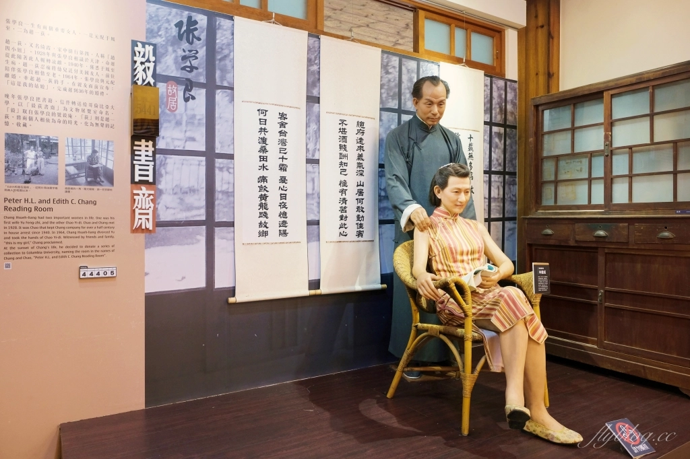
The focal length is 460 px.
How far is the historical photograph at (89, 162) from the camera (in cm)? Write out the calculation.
Edges: (89, 139), (89, 185)
Actual size ≈ 20.0 cm
Size in pixels = 185 - 139 = 46 px
Depth = focal length · actual size / size in pixels = 460 · 20.0 / 46 = 200.0 cm
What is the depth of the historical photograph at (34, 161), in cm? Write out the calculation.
Edges: (4, 158), (58, 158)
Actual size ≈ 21.6 cm
Size in pixels = 58 - 4 = 54 px
Depth = focal length · actual size / size in pixels = 460 · 21.6 / 54 = 184.0 cm
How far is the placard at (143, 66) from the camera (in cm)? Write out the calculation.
Edges: (143, 41), (143, 85)
Actual size ≈ 19.7 cm
Size in pixels = 85 - 41 = 44 px
Depth = focal length · actual size / size in pixels = 460 · 19.7 / 44 = 206.0 cm
